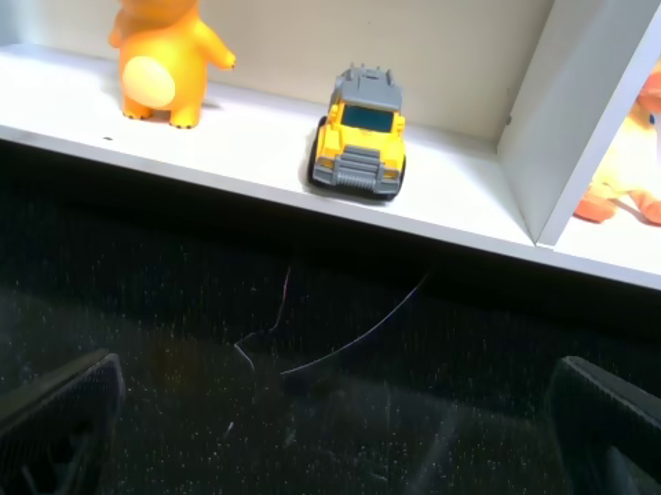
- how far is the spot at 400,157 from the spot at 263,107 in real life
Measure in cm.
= 19.4
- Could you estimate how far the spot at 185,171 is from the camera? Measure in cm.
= 30.2
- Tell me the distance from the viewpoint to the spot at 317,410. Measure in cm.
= 27.5
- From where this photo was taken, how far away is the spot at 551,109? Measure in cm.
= 31.7
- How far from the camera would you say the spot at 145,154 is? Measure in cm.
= 30.4
